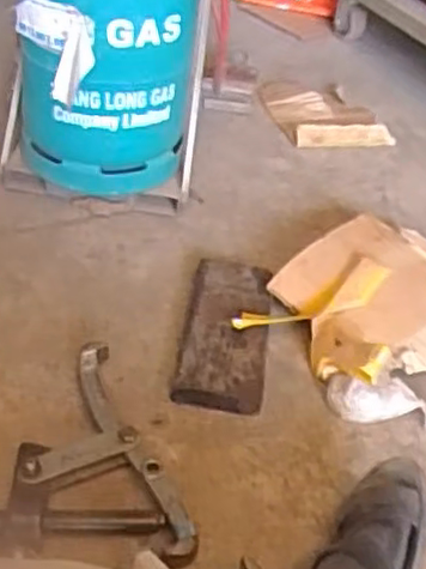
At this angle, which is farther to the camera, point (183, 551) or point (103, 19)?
point (103, 19)

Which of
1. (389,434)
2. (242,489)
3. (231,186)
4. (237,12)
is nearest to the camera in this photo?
(242,489)

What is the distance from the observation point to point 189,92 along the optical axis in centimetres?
126.4

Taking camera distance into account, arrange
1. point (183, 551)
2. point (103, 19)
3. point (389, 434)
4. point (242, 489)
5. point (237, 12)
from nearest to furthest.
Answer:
point (183, 551) < point (242, 489) < point (389, 434) < point (103, 19) < point (237, 12)

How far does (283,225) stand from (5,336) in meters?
0.572

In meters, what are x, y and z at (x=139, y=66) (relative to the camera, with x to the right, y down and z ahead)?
(-0.116, -0.344, 1.187)

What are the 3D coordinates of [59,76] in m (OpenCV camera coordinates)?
(-0.246, -0.334, 1.200)

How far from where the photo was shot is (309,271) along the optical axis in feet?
3.981

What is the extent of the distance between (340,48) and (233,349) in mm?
1348

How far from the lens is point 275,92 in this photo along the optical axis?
1855 millimetres

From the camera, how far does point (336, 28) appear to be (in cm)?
220.0

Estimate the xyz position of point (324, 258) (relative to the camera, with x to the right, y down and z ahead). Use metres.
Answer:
(0.177, -0.043, 1.230)

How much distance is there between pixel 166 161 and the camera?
134.9cm

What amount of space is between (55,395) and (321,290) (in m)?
0.439

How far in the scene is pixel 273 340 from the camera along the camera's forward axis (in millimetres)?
1161

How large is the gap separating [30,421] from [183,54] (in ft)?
2.034

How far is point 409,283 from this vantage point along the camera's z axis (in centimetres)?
124.6

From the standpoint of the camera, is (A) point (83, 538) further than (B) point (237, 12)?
No

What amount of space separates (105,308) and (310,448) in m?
0.374

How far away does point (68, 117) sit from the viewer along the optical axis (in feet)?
4.126

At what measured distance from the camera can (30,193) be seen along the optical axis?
4.515ft

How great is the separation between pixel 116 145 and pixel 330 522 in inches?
27.72
